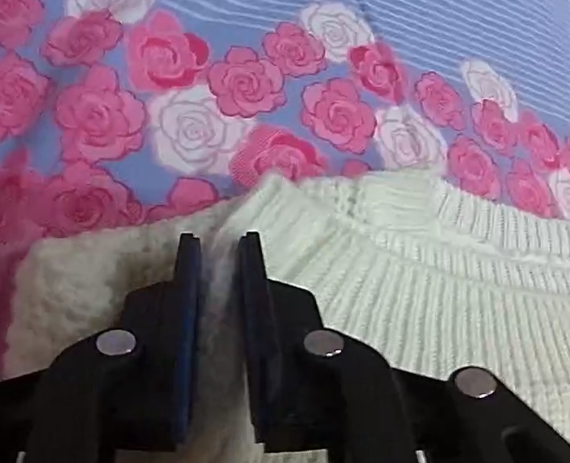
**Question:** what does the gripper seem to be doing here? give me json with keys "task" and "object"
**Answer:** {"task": "grasping or handling a piece of clothing, possibly to fold or move it", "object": "cream knitted garment"}

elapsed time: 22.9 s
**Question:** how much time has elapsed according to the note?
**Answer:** the note says 22.9 seconds have elapsed.

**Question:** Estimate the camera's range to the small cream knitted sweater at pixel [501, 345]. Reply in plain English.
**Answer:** Estimated at 15.8 cm.

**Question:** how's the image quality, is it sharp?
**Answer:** it's a bit soft and low-res, but the main shapes and patterns are still easy to make out.

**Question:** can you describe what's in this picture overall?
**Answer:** a black two-fingered gripper reaches in from the bottom, right over a cream ribbed knit garment. the garment is lying on blue fabric printed with pink and white roses. part of the knit is bunched up into a fold between the gripper's fingers.

